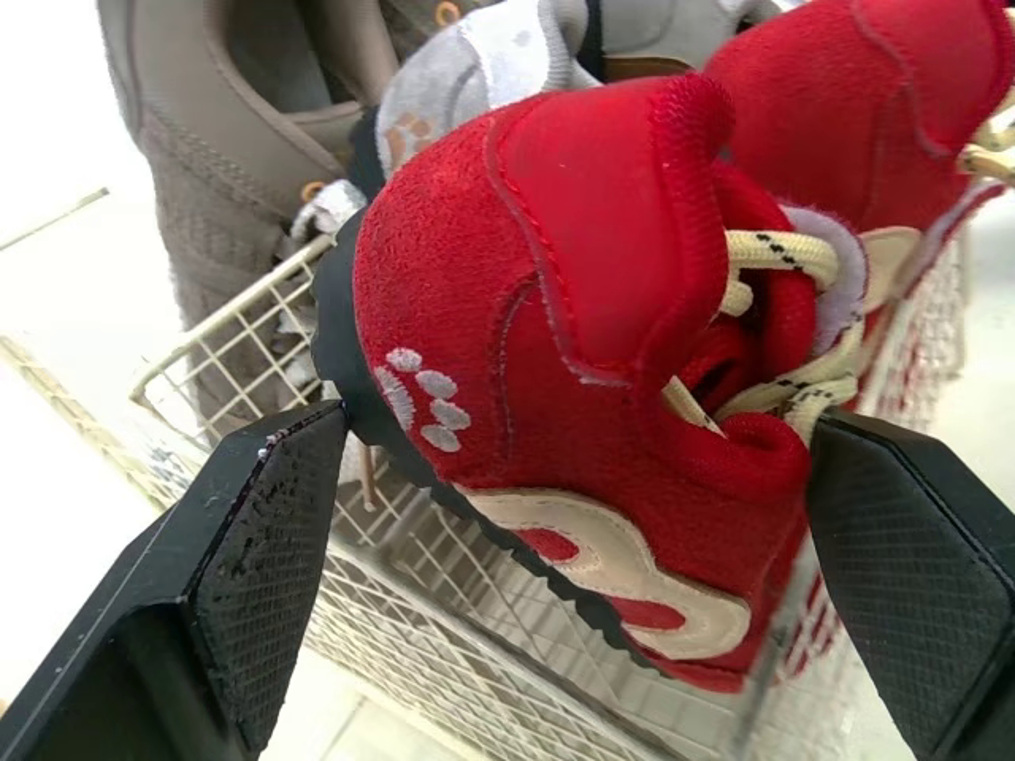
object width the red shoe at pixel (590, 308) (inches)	2.7
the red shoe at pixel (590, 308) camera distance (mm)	68
